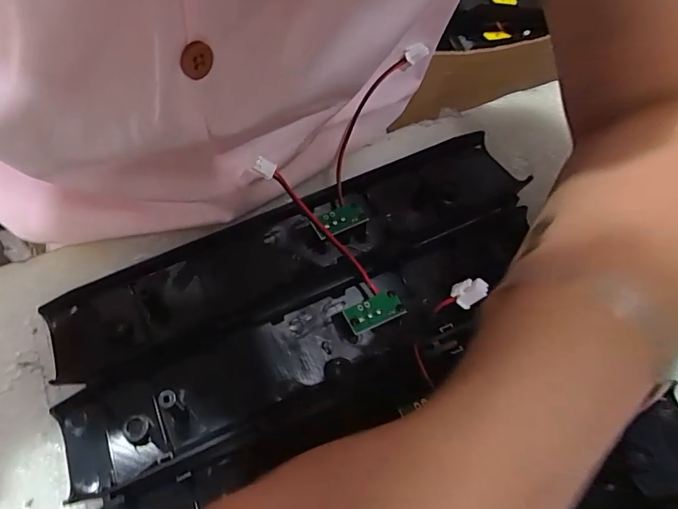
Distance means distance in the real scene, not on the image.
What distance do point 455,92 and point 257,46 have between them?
8.87 inches

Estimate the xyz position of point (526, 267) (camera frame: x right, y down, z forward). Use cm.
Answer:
(6.6, 0.5, 17.5)

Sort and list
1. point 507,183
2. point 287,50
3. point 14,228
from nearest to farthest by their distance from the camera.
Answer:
point 287,50, point 14,228, point 507,183

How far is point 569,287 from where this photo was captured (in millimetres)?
149

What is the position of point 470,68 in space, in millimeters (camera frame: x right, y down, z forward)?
(89, -131, 337)

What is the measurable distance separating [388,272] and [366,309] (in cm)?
3.3

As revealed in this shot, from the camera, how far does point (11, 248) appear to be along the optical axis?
0.89m

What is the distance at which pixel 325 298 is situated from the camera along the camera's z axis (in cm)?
25.1

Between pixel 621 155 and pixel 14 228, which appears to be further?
pixel 14 228

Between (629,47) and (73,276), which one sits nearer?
(629,47)

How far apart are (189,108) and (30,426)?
18.4 centimetres

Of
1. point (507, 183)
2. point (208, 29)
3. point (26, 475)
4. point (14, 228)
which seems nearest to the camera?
point (208, 29)

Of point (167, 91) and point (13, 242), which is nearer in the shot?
point (167, 91)

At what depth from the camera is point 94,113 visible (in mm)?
145

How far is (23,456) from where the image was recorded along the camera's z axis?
0.21m

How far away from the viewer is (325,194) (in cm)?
26.8

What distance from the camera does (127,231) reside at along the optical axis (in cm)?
25.6

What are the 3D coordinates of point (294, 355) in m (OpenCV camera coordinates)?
(-0.025, 0.054, 0.242)

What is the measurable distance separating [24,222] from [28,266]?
26 millimetres

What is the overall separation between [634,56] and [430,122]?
136 mm

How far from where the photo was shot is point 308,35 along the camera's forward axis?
6.01 inches

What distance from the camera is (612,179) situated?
0.20m
